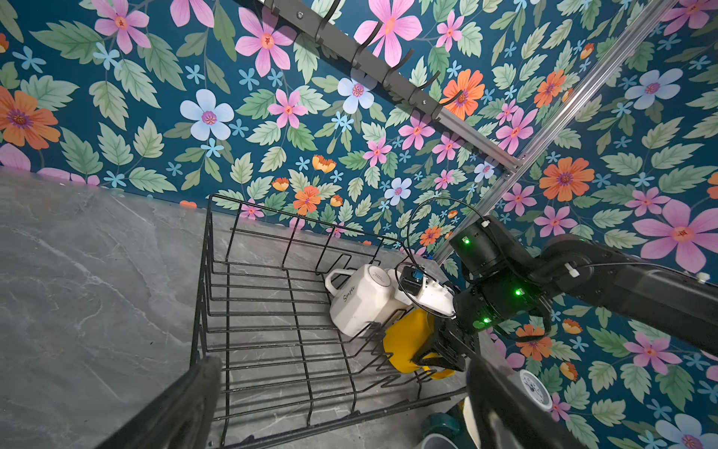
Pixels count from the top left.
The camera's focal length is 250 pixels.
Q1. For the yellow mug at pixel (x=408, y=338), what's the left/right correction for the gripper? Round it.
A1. In the left-right direction, the yellow mug at pixel (x=408, y=338) is displaced from the claw by 11 cm to the right.

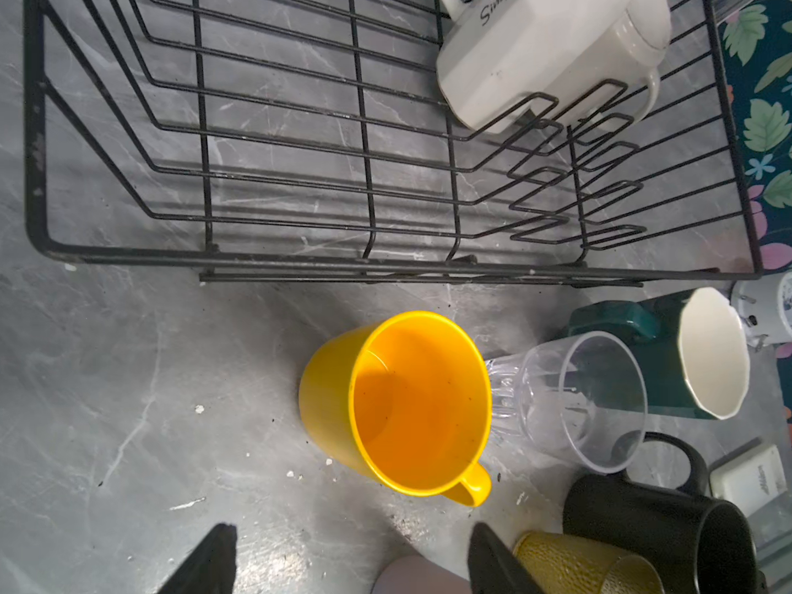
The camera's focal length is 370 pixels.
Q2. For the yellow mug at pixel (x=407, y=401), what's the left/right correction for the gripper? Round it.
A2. In the left-right direction, the yellow mug at pixel (x=407, y=401) is displaced from the claw by 4 cm to the right.

